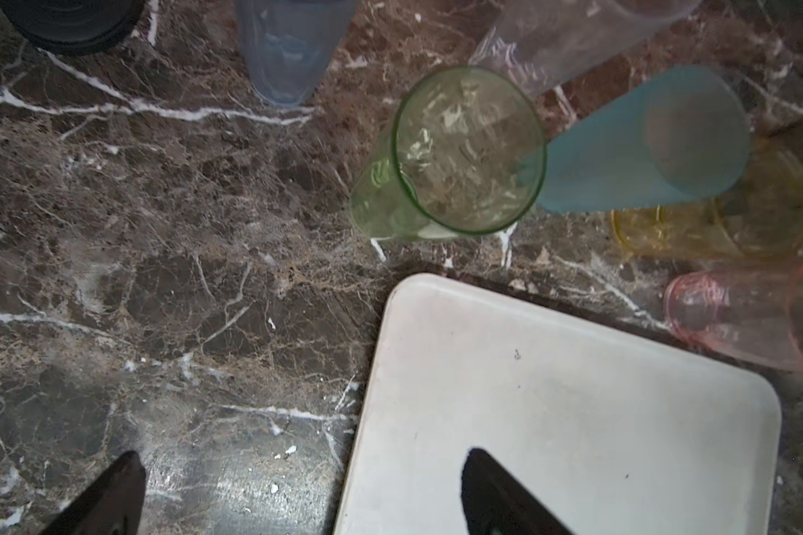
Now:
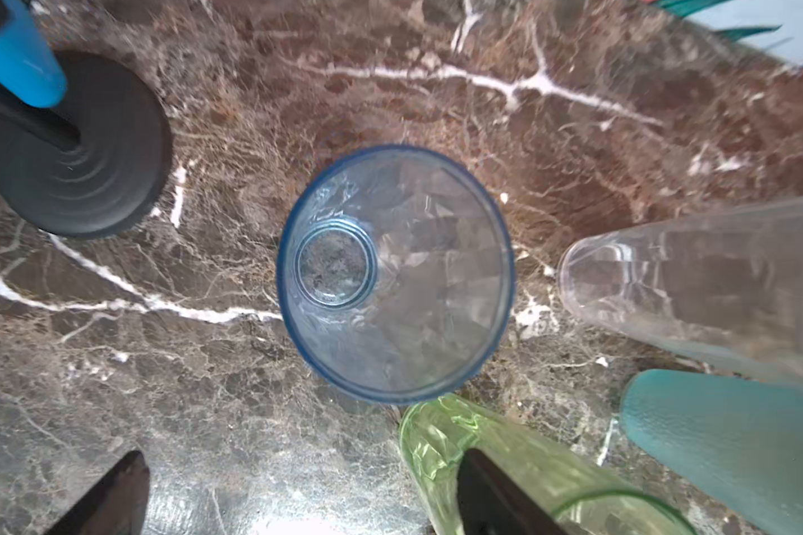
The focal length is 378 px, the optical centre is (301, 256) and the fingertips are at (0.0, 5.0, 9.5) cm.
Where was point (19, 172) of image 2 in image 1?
out of view
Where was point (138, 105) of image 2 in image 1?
out of view
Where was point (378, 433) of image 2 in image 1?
[332, 205]
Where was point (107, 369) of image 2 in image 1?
[101, 160]
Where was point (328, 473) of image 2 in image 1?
[293, 239]
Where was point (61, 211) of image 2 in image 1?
[56, 22]
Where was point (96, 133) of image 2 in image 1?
out of view
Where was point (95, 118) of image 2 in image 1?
out of view
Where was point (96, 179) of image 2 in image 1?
out of view
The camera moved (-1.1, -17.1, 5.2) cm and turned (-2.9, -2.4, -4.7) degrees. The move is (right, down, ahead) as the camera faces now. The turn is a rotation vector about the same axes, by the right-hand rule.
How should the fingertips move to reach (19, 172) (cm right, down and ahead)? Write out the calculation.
In image 1: out of view, so can't triangulate
Depth ~ 23.5 cm
Right of the camera ~ -17.5 cm
Down from the camera ~ -4.9 cm
From the fingertips = (right, down, depth) - fingertips = (-17.5, -4.9, 23.5) - (0.0, 5.0, 9.5) = (-17.5, -9.9, 14.0) cm
If I closed now, would that point be between the fingertips? no
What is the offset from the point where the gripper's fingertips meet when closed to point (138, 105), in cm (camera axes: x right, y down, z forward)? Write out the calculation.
In image 1: out of view, so can't triangulate
Depth ~ 24.3 cm
Right of the camera ~ -10.5 cm
Down from the camera ~ -9.1 cm
From the fingertips = (right, down, depth) - fingertips = (-10.5, -9.1, 24.3) - (0.0, 5.0, 9.5) = (-10.5, -14.1, 14.8) cm
If I closed now, would that point be between the fingertips? no
